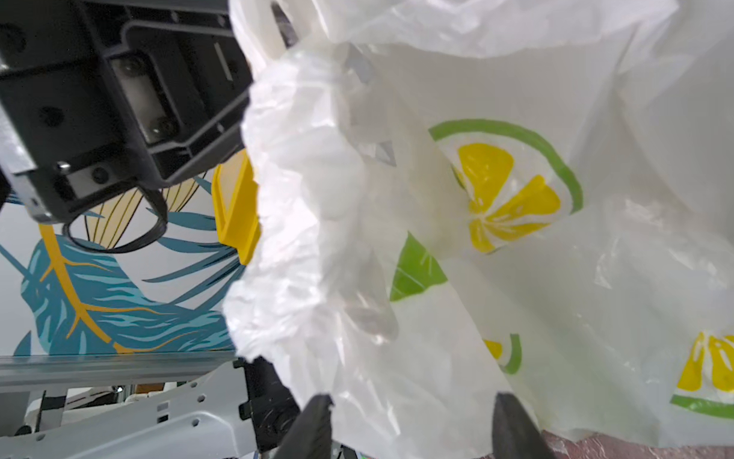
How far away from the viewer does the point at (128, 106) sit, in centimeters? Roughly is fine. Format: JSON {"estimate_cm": 15}
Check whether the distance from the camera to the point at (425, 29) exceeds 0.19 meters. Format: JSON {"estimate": false}
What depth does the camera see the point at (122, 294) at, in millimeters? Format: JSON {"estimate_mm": 660}
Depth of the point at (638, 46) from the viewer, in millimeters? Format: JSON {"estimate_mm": 70}
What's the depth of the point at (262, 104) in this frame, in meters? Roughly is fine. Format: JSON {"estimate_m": 0.09}
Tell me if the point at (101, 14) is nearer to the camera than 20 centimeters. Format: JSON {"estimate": true}
